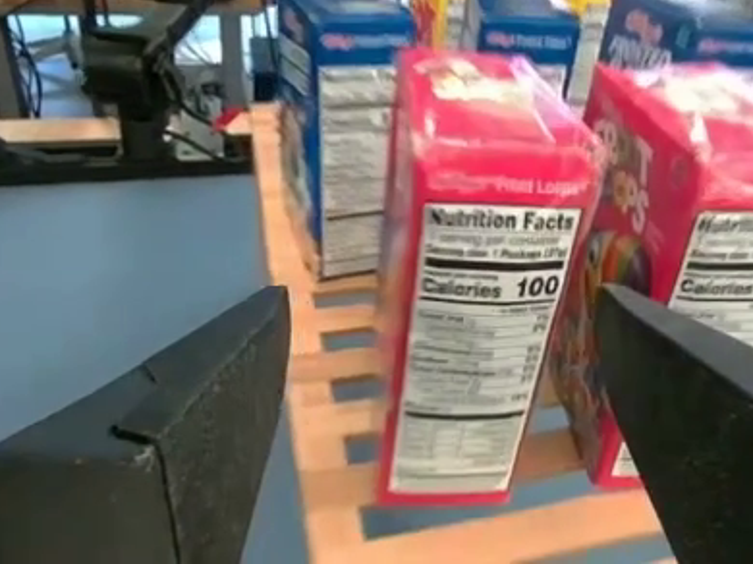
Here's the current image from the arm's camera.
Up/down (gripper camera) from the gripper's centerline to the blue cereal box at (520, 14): up
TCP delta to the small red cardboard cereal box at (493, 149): right by 13 millimetres, up by 17 millimetres, forward by 51 millimetres
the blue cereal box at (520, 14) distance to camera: 249 millimetres
